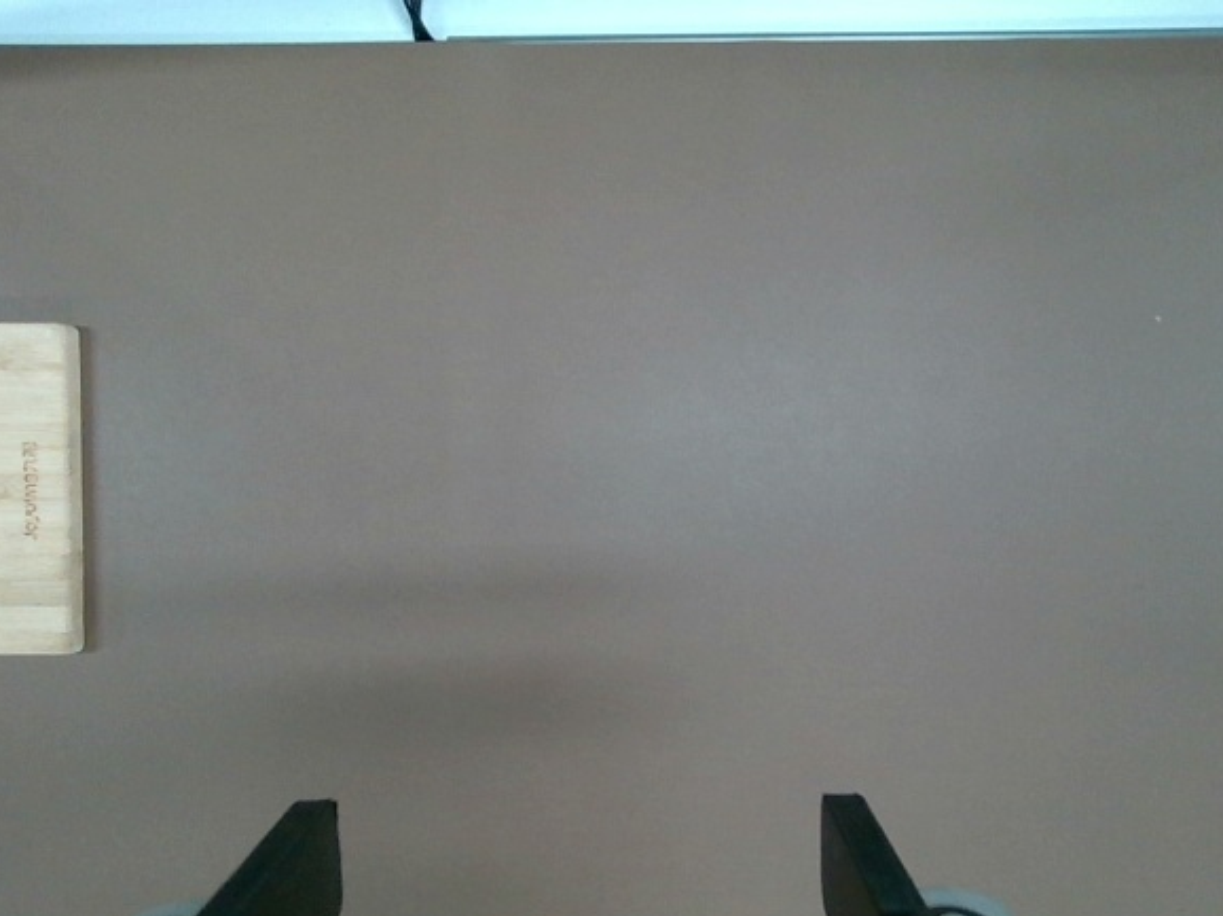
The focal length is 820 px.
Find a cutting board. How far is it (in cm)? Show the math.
Location: (17, 371)
Edge pixels: (17, 324), (17, 652)
Span in the image = 652 - 324 = 328 px
Actual span ~ 23.5 cm
Depth = focal length * actual span / span in the image = 820 * 23.5 / 328 = 58.8 cm
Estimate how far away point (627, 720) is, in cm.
60.3
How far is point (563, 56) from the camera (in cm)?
58.6
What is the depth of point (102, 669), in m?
0.603
